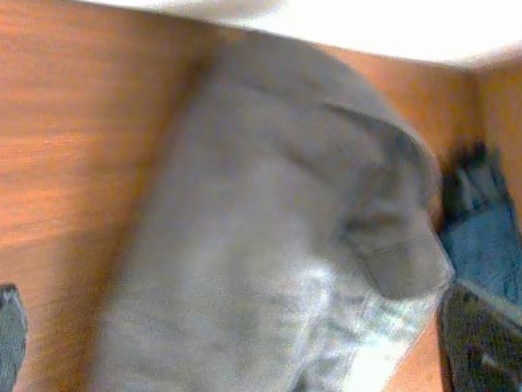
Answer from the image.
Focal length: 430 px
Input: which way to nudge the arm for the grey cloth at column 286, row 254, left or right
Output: My answer: right.
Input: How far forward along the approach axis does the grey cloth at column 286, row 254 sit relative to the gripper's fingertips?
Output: Approx. 16.5 cm.
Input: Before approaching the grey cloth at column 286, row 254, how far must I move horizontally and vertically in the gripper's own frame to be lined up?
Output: Move the gripper 3.5 cm right and 12.0 cm down.
